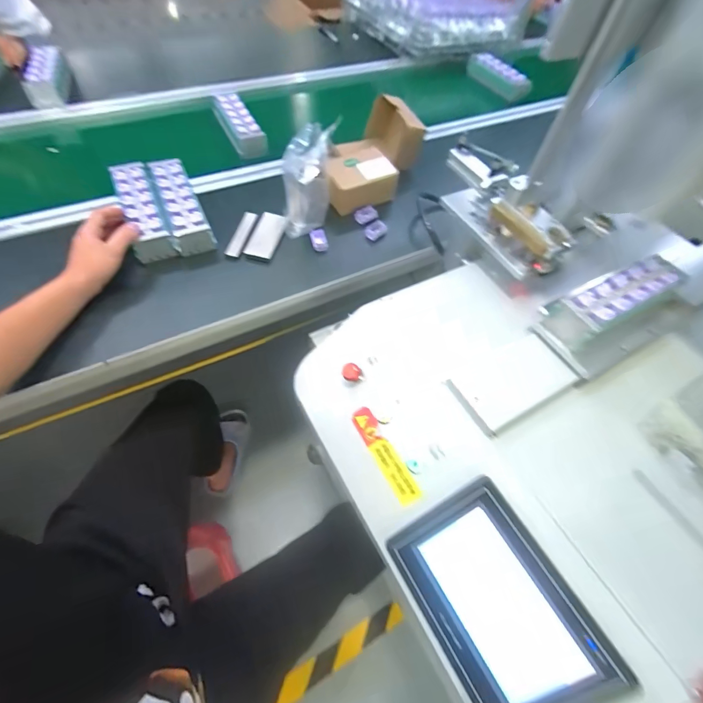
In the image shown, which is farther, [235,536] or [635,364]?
[235,536]

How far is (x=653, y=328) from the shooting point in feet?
1.62

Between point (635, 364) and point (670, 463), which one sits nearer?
point (670, 463)

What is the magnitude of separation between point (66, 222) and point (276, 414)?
0.77 m

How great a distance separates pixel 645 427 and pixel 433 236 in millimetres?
427

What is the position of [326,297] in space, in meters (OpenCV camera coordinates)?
(-0.042, -0.092, 0.629)

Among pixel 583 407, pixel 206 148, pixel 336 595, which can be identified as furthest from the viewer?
pixel 206 148

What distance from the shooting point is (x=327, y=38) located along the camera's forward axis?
45.33 inches

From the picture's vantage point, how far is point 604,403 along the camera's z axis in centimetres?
44.8

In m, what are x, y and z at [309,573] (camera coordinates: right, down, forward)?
(-0.064, 0.345, 0.575)

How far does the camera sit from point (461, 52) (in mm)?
1062

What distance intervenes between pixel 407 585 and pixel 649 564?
0.24m

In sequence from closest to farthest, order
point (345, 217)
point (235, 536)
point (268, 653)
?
point (268, 653)
point (345, 217)
point (235, 536)

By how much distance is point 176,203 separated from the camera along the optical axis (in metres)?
0.59

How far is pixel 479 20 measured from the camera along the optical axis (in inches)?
39.46

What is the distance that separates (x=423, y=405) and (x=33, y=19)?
135.6 centimetres

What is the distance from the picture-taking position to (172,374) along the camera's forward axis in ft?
1.92

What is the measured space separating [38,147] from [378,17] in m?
0.96

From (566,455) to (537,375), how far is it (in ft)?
0.32

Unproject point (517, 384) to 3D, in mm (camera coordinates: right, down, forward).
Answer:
(204, 40, 455)

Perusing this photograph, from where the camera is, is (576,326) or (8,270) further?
(8,270)

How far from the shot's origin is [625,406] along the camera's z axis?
0.45 metres

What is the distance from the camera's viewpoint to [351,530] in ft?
2.02
